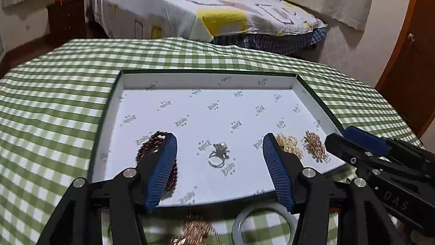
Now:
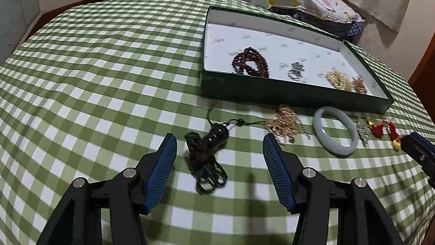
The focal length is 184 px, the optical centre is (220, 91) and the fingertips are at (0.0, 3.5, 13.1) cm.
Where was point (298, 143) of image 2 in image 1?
out of view
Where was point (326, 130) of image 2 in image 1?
[251, 234]
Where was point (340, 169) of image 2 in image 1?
out of view
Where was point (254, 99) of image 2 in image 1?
[154, 213]
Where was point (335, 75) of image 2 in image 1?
[277, 141]
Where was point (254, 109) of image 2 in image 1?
[156, 224]
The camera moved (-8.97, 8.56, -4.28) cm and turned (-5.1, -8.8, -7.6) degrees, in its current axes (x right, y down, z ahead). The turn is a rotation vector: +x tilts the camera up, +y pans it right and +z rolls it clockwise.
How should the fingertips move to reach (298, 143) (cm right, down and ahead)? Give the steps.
Match in image 1: out of view, so can't triangulate
Depth by eye: about 16.8 cm
Right of the camera: about 7.9 cm
Down from the camera: about 5.2 cm
Offset = (right, down, depth) - fingertips = (7.9, 5.2, 16.8) - (0.0, 3.5, 13.1) = (7.9, 1.7, 3.7) cm
Between the fingers? no
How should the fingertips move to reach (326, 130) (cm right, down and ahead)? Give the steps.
Match in image 1: (251, 234)
Lens distortion: too large to triangulate
Depth by eye: about 18.7 cm
Right of the camera: about 12.5 cm
Down from the camera: about 4.5 cm
Offset = (right, down, depth) - fingertips = (12.5, 4.5, 18.7) - (0.0, 3.5, 13.1) = (12.5, 1.0, 5.6) cm
Between the fingers? no
